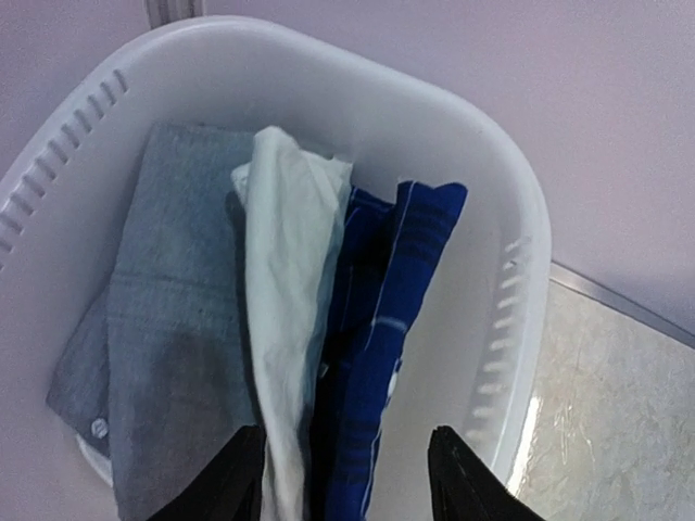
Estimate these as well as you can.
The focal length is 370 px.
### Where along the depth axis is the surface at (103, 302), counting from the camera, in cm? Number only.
22.3

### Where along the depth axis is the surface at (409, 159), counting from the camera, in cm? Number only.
24.6

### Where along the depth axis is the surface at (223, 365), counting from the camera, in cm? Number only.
19.0

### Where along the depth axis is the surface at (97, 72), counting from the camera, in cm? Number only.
17.0

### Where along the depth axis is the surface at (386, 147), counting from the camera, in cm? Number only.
24.6

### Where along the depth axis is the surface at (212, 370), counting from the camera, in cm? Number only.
18.6

